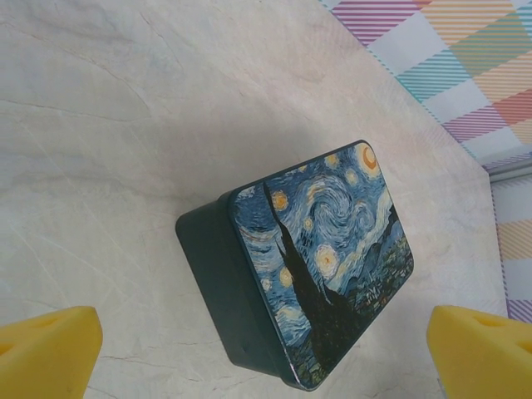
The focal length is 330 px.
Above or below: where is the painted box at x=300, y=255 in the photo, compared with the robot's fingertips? Above.
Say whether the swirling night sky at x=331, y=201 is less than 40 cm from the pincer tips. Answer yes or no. Yes.
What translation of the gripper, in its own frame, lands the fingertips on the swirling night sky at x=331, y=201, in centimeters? 5.1 cm to the right, then 3.3 cm down, then 14.6 cm forward.
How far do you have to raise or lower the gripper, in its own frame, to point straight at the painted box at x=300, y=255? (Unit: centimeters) 5.0 cm down.
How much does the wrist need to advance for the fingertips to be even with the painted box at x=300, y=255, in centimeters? 10.4 cm.
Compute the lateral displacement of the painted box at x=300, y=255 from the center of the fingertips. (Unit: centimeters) 2.4 cm to the right.
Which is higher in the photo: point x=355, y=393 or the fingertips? The fingertips.
